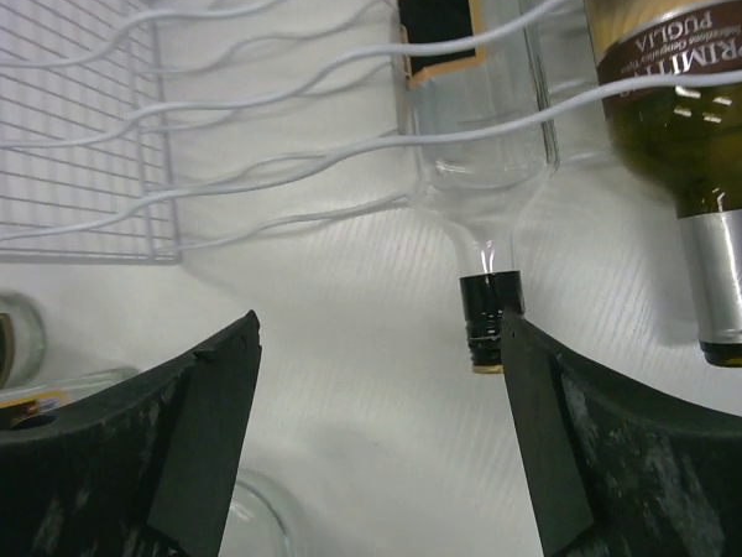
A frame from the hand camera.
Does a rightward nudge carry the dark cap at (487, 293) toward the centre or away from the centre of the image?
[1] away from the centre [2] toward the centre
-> 1
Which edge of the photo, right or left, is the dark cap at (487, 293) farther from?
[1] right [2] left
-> 2
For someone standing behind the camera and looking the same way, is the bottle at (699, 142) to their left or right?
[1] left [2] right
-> 2
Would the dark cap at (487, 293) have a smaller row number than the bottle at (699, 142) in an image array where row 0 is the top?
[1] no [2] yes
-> 1
